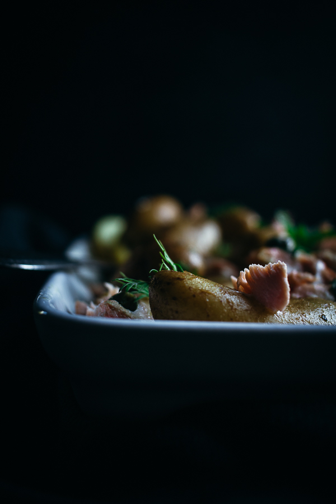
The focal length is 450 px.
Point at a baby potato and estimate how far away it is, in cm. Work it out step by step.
Pixel: (195, 235)
Opposite edges: (164, 233), (221, 237)
Span in pixels = √((221 - 164)² + (237 - 233)²) = 57 px
Actual span ≈ 4.0 cm
Distance from the camera = focal length · actual span / span in pixels = 450 · 4.0 / 57 = 31.6 cm
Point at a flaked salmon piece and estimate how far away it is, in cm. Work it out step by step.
Pixel: (123, 312)
Opposite edges: (87, 313), (150, 311)
Span in pixels = √((150 - 87)² + (313 - 311)²) = 63 px
Actual span ≈ 2.5 cm
Distance from the camera = focal length · actual span / span in pixels = 450 · 2.5 / 63 = 17.9 cm
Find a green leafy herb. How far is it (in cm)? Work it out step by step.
Pixel: (166, 260)
Opposite edges: (153, 234), (172, 270)
Span in pixels = √((172 - 153)² + (270 - 234)²) = 41 px
Actual span ≈ 1.7 cm
Distance from the camera = focal length · actual span / span in pixels = 450 · 1.7 / 41 = 18.7 cm
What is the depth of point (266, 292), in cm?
16.1
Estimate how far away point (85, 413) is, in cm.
16.4
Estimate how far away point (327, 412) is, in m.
0.155
